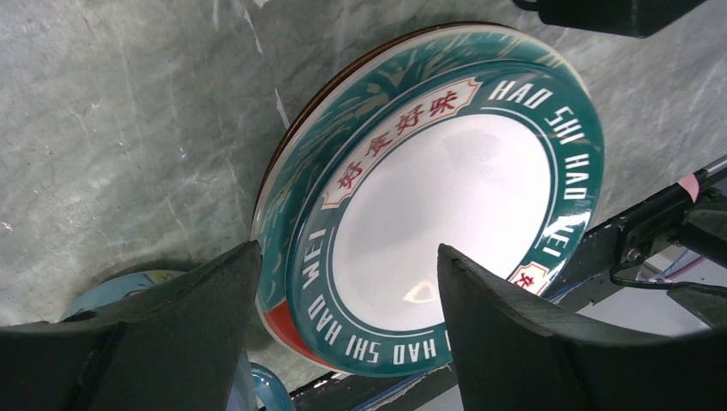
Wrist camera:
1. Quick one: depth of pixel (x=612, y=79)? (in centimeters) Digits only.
25.5
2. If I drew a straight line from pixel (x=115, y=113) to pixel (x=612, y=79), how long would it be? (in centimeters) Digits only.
29.9
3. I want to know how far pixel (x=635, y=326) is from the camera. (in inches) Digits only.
20.6
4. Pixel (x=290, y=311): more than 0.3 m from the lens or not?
no
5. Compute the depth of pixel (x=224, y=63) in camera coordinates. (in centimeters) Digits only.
15.5
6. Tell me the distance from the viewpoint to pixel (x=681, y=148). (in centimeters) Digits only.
33.8
